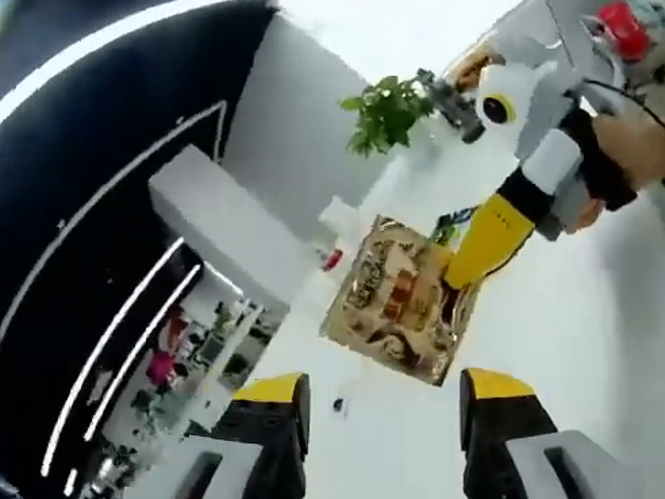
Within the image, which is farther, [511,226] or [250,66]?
[250,66]

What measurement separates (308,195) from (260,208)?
73.4cm

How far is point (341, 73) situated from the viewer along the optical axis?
7.390 ft

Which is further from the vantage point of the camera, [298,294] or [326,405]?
[298,294]

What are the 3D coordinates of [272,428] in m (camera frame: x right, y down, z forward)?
(-0.019, 0.052, 0.071)

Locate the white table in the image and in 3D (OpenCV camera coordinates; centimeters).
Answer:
(579, 336), at (19.1, 7.2, 15.6)

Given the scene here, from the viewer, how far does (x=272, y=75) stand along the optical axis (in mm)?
2556

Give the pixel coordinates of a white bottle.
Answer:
[334,227]

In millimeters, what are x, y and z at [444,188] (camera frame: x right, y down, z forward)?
(264, -146, 637)

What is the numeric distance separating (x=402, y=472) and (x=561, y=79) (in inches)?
13.99

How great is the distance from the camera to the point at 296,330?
2.985 feet

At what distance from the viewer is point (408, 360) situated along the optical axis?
0.120m

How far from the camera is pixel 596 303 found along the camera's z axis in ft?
0.507

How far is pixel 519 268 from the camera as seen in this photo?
269mm

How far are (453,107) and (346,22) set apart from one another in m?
1.903

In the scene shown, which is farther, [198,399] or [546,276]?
[198,399]

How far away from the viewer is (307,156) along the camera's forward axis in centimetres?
309.7

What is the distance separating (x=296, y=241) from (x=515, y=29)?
2.866m

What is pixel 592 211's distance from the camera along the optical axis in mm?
136

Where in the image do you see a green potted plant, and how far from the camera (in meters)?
(387,112), 0.890 meters
